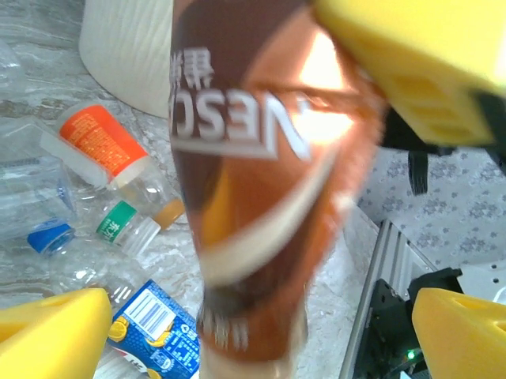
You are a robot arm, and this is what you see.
If the picture were flipped upside down, would the orange-labelled bottle at column 103, row 142 be below the blue cap at column 49, row 237?
a) yes b) no
a) yes
Turning the camera which way, left or right, would succeed in moving the green-labelled bottle at column 130, row 225 toward the centre of the frame?
a) right b) left
b) left
To slide the blue cap at column 49, row 237 away from the green-labelled bottle at column 130, row 225, which way should I push it, left or right, from the camera's view?
a) right b) left
b) left
Would panning the wrist camera slightly left bring the orange-labelled bottle at column 103, row 142 nearer the image centre?
a) yes b) no
a) yes
If this photo were flipped upside down, would the blue cap at column 49, row 237 appear below the orange-labelled bottle at column 103, row 142?
a) no b) yes
a) no
